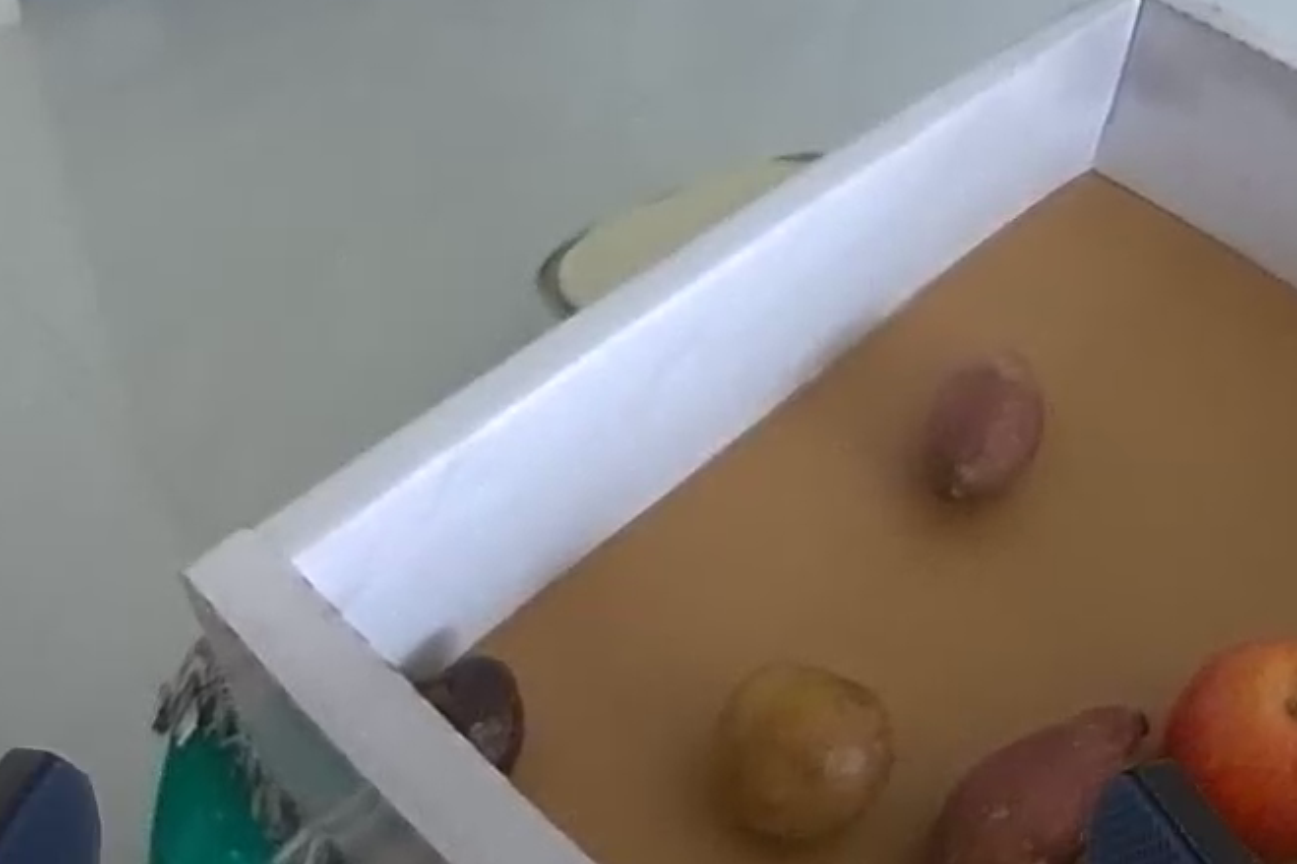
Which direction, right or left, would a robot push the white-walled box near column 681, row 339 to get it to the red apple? right
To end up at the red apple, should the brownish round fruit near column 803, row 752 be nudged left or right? right
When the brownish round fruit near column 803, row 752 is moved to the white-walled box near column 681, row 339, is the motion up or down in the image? up
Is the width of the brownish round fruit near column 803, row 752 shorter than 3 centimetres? no
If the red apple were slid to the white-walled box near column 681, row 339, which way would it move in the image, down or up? up
